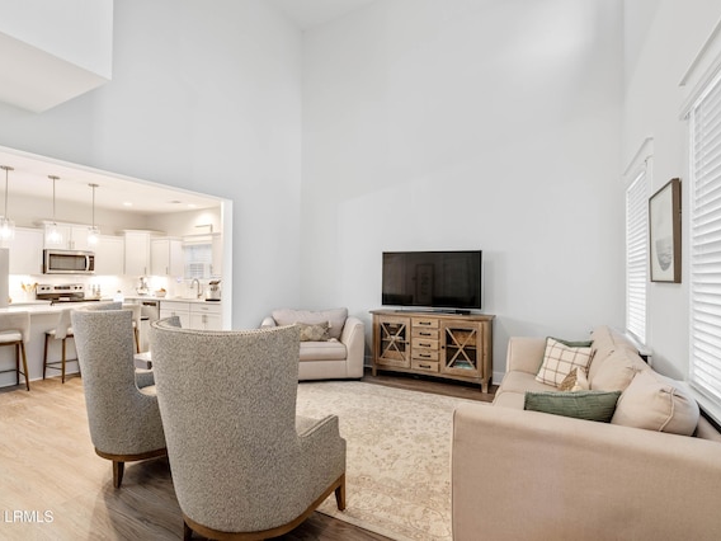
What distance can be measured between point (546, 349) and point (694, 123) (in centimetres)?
193

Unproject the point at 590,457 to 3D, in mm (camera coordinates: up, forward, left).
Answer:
(-637, 1304, -785)

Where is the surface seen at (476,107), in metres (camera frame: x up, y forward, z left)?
(2.03, 4.77, -1.45)

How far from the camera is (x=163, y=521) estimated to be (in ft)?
6.53

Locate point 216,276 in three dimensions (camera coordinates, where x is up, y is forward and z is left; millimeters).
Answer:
(-102, 6872, 2583)

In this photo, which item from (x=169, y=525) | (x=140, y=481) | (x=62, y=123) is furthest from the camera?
(x=62, y=123)

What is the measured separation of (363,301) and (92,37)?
13.0 feet

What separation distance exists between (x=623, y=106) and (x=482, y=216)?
5.81 feet

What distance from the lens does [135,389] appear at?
7.51 feet

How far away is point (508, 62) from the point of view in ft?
15.1

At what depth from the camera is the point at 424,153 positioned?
5078 mm

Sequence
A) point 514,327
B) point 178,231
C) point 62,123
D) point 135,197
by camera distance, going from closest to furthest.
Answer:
point 62,123 < point 514,327 < point 135,197 < point 178,231

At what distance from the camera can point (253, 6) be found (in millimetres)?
5211

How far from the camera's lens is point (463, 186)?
15.8 ft

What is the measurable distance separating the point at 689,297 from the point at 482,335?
8.16 ft

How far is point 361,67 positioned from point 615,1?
10.1 ft

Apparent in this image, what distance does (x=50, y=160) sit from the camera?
10.4 feet

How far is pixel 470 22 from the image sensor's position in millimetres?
4824

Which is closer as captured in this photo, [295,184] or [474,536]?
[474,536]

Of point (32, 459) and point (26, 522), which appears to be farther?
point (32, 459)

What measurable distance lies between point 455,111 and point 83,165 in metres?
4.11

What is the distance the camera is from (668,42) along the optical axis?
2244 mm

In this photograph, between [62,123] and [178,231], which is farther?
[178,231]
